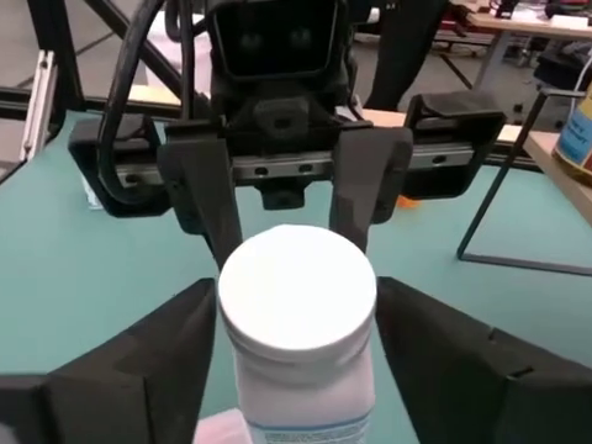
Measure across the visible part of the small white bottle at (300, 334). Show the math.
Physical size ≈ 3.2 cm
Endpoints: (228, 334), (369, 334)
Apparent size = 369 - 228 = 141 px
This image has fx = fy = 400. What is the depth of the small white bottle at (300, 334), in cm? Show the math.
Distance = focal length * physical size / apparent size = 400 * 3.2 / 141 = 9.1 cm
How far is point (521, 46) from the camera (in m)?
3.054
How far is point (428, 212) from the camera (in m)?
0.477
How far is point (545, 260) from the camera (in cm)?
42.3
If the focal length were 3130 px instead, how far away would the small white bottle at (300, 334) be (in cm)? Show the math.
Distance = focal length * physical size / apparent size = 3130 * 3.2 / 141 = 71.0 cm
